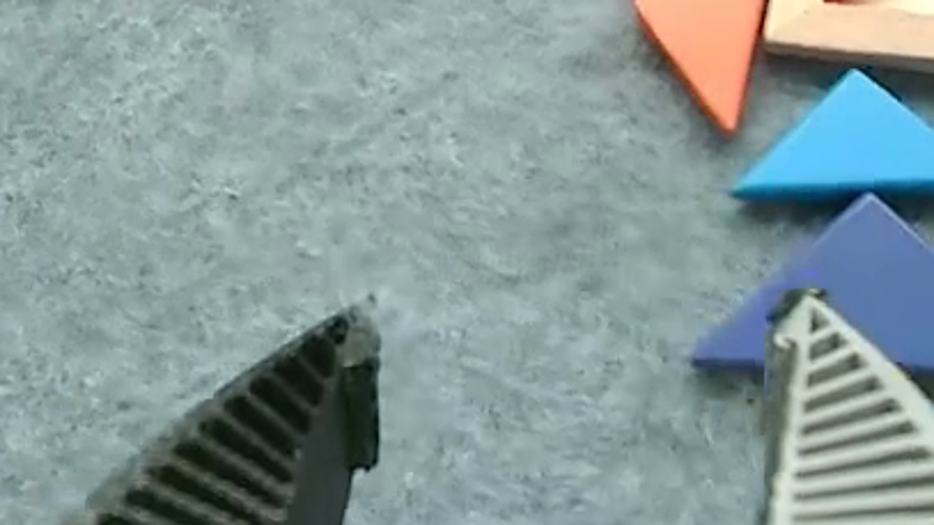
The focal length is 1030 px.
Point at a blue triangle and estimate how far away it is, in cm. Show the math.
Location: (859, 143)
Edge pixels: (859, 71), (864, 190)
Span in pixels = sqrt((864 - 859)**2 + (190 - 71)**2) = 119 px
Physical span ~ 2.3 cm
Distance from the camera = focal length * physical span / span in pixels = 1030 * 2.3 / 119 = 19.9 cm
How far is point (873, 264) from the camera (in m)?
0.192
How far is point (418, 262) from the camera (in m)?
0.227
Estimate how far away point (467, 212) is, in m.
0.227
